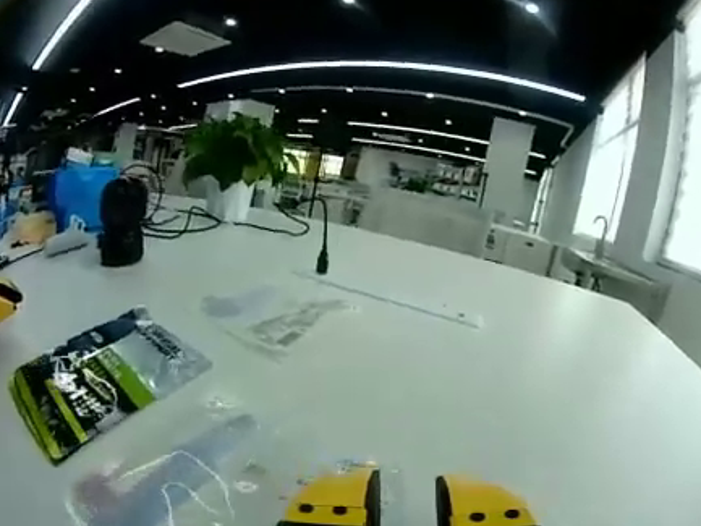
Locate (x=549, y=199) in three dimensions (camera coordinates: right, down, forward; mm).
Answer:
(2951, -1056, 4523)

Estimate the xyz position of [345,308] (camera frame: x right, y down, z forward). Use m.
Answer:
(-0.006, 0.055, 0.415)

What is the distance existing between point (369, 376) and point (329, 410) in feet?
0.198

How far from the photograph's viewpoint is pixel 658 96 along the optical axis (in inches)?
54.36

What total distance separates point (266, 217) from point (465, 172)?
176.64 inches

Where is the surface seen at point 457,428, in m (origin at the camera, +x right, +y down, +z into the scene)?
(0.075, 0.120, 0.219)

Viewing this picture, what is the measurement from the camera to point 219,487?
147mm

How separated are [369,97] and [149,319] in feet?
18.093

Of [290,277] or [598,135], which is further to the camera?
[598,135]

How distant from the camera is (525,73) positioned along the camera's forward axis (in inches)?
125.67

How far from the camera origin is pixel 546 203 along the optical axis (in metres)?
4.607

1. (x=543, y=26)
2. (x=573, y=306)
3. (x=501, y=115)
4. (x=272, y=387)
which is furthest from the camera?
(x=501, y=115)

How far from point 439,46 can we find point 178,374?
4096 mm

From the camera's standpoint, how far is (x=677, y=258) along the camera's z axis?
118.3 cm

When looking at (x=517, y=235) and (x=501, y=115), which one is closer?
(x=517, y=235)

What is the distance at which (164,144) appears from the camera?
5416mm

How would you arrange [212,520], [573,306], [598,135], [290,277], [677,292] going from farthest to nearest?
[598,135] → [677,292] → [573,306] → [290,277] → [212,520]

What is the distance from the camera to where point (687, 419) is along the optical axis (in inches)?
8.26

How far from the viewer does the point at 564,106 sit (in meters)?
3.666

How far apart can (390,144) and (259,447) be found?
17.547ft

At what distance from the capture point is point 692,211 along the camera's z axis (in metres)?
1.088

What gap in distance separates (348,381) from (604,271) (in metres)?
1.599
